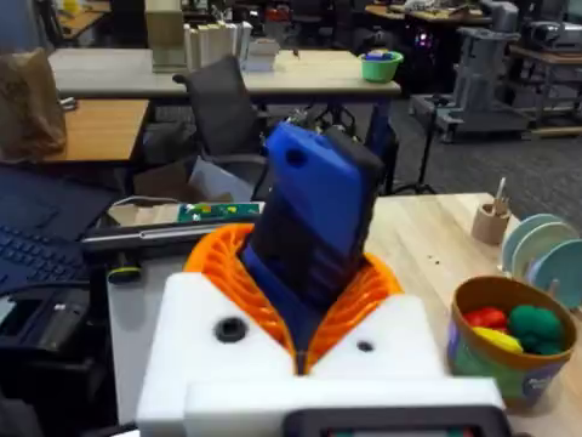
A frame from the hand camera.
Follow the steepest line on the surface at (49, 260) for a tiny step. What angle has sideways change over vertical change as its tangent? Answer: About 77°.
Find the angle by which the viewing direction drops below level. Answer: About 28°.
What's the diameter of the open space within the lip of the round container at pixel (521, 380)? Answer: About 0.13 metres.
